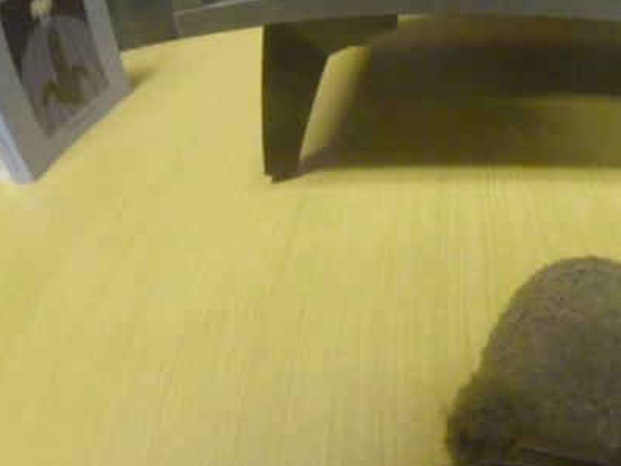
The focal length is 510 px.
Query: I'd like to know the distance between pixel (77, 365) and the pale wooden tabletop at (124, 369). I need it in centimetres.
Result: around 3.3 centimetres
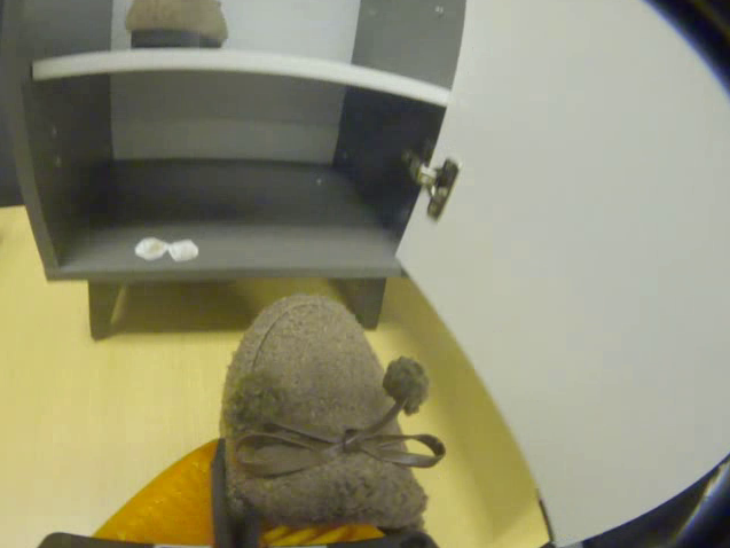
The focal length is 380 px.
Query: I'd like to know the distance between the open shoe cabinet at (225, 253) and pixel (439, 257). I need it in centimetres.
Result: around 19.3 centimetres
